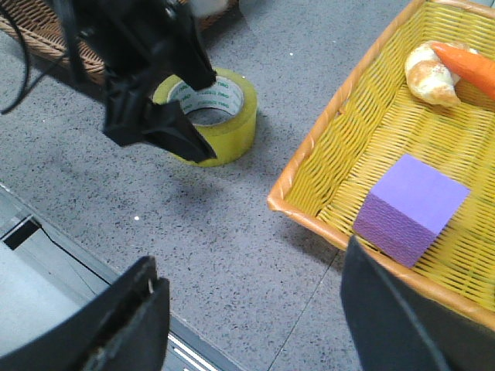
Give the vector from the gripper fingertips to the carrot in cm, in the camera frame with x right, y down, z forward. [24.6, -15.0, 30.1]
